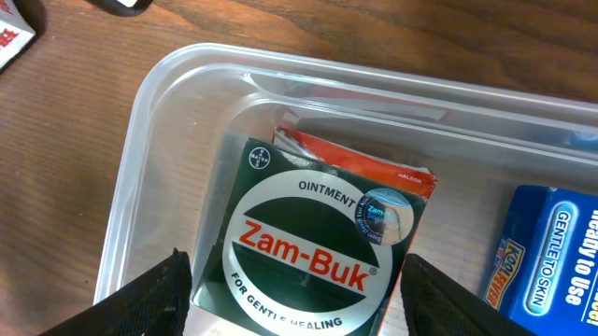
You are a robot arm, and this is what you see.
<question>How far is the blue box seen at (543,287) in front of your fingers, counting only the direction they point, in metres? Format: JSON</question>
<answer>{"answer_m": 0.013}</answer>
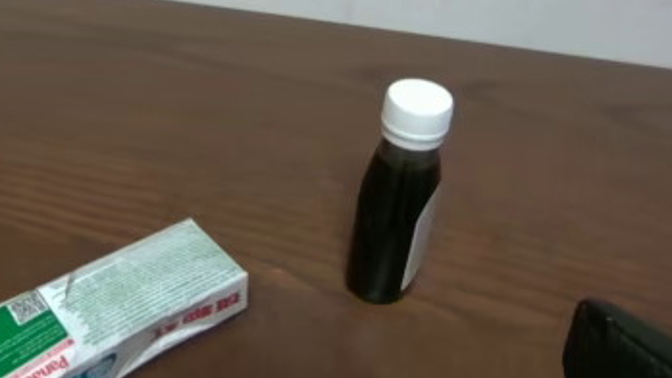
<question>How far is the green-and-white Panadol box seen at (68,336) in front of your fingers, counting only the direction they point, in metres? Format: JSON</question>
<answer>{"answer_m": 0.118}</answer>
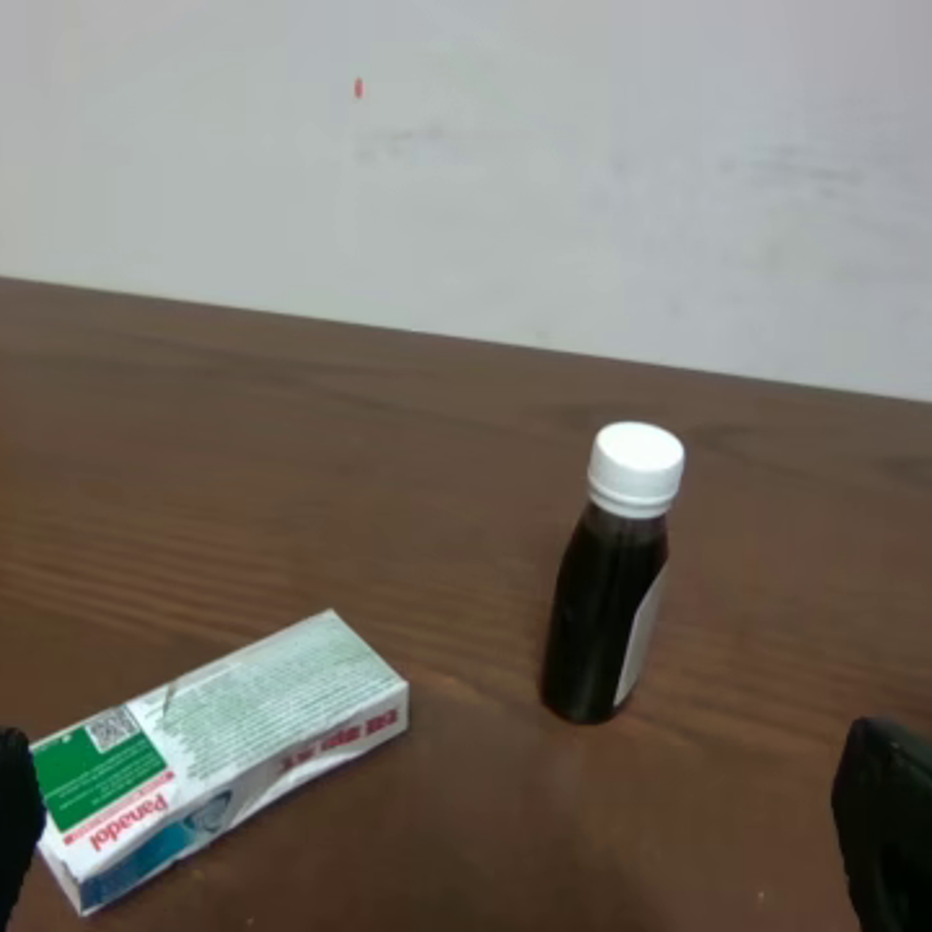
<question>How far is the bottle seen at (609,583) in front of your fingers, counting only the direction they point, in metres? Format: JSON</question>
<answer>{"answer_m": 0.170}</answer>
